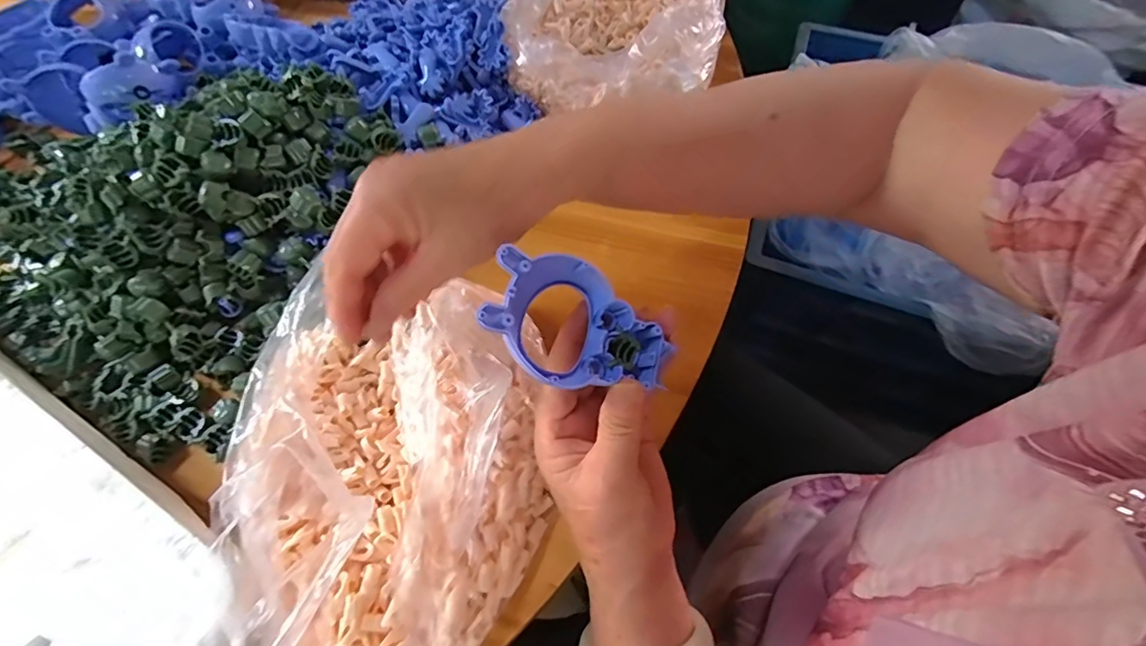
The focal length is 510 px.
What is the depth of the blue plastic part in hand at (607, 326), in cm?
24.0
